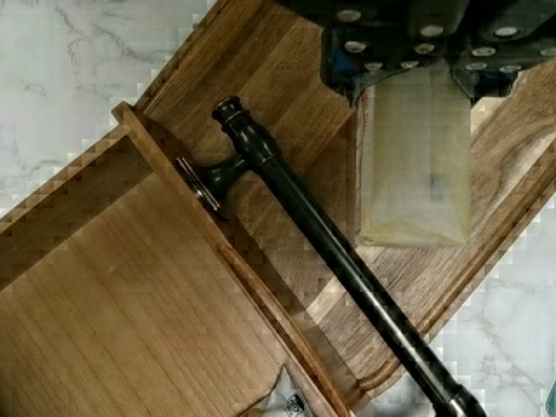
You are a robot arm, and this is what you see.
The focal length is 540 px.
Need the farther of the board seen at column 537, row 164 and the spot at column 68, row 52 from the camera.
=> The spot at column 68, row 52
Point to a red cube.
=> No red cube in this image
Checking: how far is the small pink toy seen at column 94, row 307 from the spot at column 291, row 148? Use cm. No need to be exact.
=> No small pink toy in view
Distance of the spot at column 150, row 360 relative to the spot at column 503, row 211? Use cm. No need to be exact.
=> 31 cm
